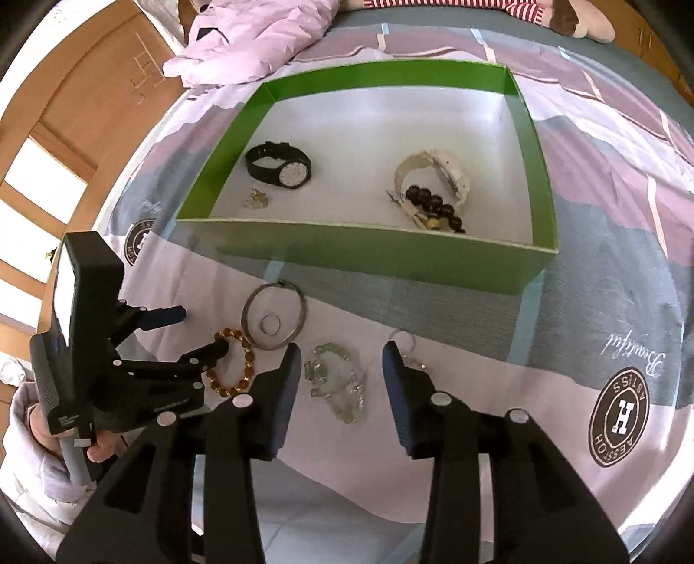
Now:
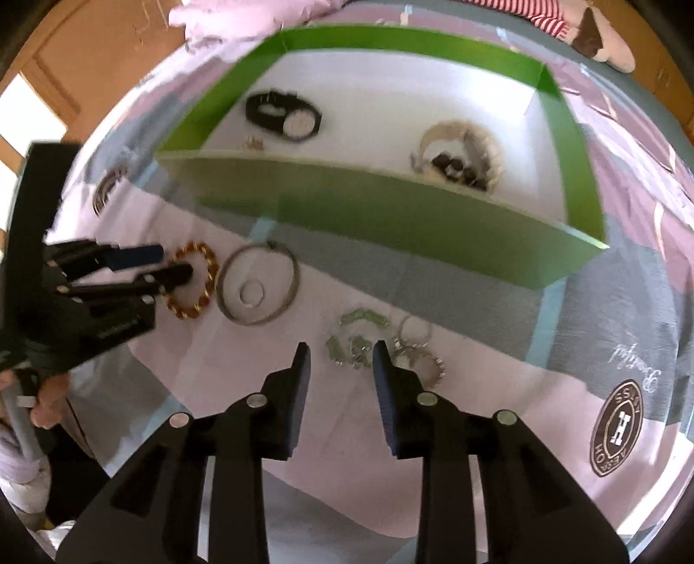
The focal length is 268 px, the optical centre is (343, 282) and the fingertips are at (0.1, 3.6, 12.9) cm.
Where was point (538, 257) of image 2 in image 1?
[506, 269]
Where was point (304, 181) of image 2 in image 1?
[301, 234]
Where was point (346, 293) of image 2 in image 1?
[345, 317]
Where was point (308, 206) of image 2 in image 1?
[308, 250]
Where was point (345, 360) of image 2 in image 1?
[350, 373]
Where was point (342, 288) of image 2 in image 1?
[340, 313]
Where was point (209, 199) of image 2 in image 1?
[227, 248]
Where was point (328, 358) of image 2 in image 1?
[335, 372]
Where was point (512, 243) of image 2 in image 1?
[480, 261]
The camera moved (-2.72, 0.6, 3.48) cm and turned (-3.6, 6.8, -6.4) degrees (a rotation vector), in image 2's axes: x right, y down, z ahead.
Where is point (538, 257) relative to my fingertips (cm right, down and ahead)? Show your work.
Match in image 1: (506, 269)
Lens distortion: too large to triangulate
Estimated depth ≈ 11.2 cm
Right of the camera ≈ 10.2 cm
Down from the camera ≈ -1.3 cm
From the fingertips = (right, down, depth) − fingertips = (10.2, -1.3, 11.2) − (0.1, 3.6, 12.9) = (10.1, -4.9, -1.7) cm
Between the fingers? no
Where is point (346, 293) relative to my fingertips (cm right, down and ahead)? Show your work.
Match in image 1: (345, 317)
Lens distortion: small
Without the rotation = (345, 317) rotated by (3.6, -6.8, 6.4) degrees = (310, 298)
Shift in x = 310 − 346 = -36 px
Pixels from centre = 310 − 343 = -33 px
Depth = (focal length × move right − pixels from centre × move ahead) ÷ shift = (268 × (-2.72) − (-33) × 3.48) ÷ (-36) = (-728.96 − (-114.84)) ÷ (-36) = -614.12 ÷ (-36) = 17.1 cm
Right of the camera = (x − centre x) × depth ÷ focal length = (346 − 343) × 17.1 ÷ 268 = 0.2 cm
Down from the camera = (y − centre y) × depth ÷ focal length = (293 − 282) × 17.1 ÷ 268 = 0.7 cm
From the fingertips = (right, down, depth) − fingertips = (0.2, 0.7, 17.1) − (0.1, 3.6, 12.9) = (0.1, -2.9, 4.2) cm
Between the fingers? no
